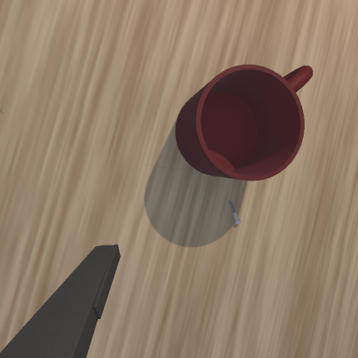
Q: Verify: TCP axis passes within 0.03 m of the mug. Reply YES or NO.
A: NO
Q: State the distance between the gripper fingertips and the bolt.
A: roughly 0.181 m
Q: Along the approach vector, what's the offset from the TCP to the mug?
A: Something like 0.187 m.
